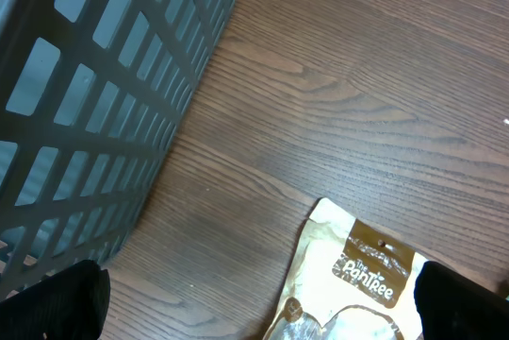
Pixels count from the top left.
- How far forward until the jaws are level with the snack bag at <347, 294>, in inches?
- 6 in.
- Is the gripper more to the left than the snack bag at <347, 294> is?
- Yes.
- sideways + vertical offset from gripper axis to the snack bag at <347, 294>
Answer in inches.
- 4 in to the right, then 7 in down.
